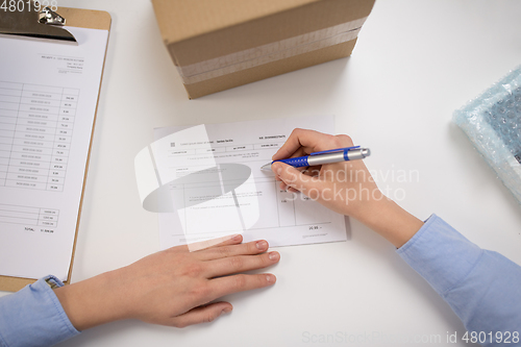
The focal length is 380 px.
More than 0.3 metres between the camera and the blue pen at (325, 157)?
Yes.
Is it more than 0.65 metres from the camera to the surface at (399, 229)?
No.
How far into the scene is the white paper form at (249, 191), counting from the camera (m)?
0.469
the camera and the surface at (342, 248) more than 0.6 metres apart?
No.
From where this photo was taken, how far away is the surface at (104, 19) (m)?
0.493
How far does the camera sit from the surface at (120, 234) (m)?
0.459
